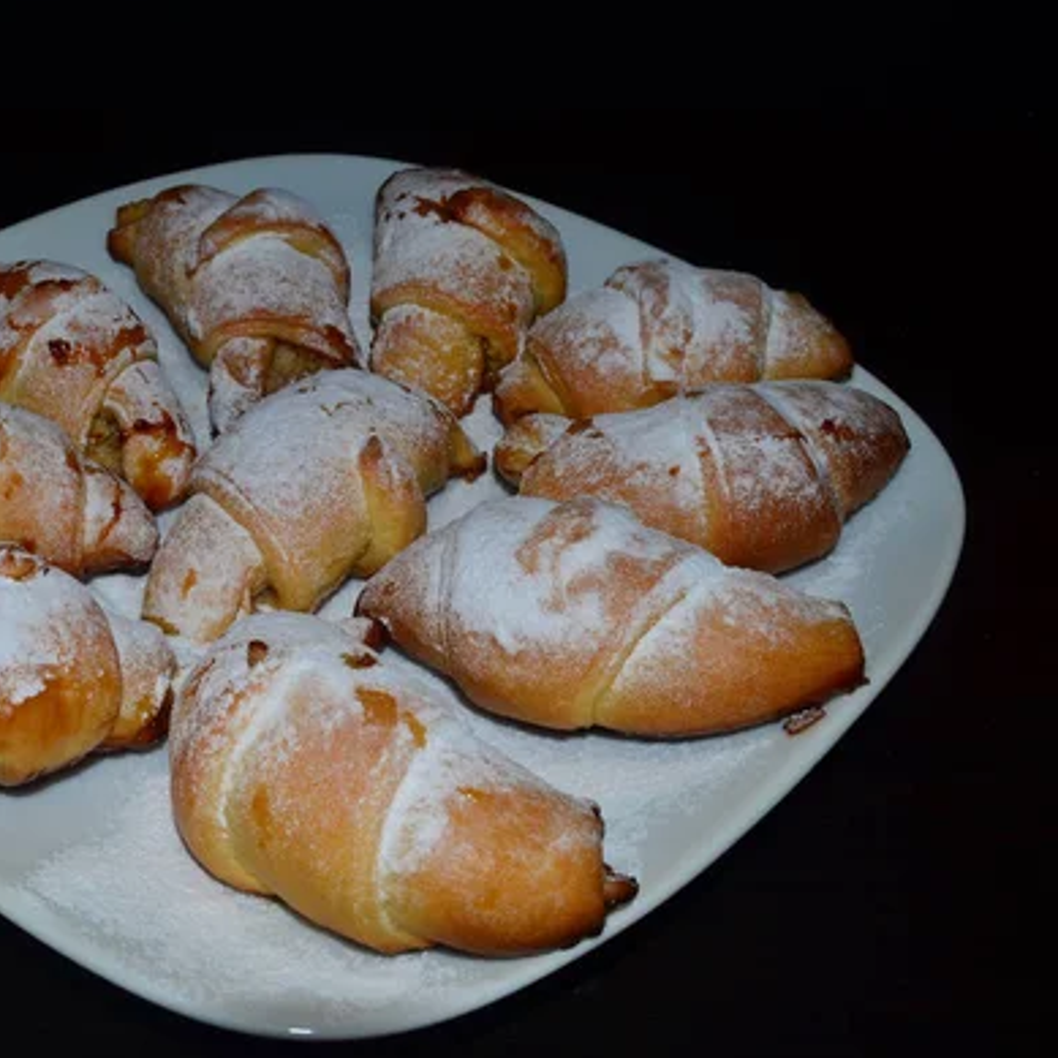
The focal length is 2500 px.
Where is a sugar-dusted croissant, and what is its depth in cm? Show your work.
Location: (607, 621)
Endpoints: (368, 583), (863, 670)
Apparent span = √((863 − 368)² + (670 − 583)²) = 503 px
Actual span ≈ 10.3 cm
Depth = focal length × actual span / apparent span = 2500 × 10.3 / 503 = 51.2 cm
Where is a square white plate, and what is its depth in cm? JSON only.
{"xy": [118, 809], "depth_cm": 51.0}
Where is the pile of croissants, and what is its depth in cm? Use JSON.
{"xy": [322, 504], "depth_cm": 54.0}
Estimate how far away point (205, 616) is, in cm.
53.6
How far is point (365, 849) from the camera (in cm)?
46.8
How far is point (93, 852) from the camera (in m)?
0.499
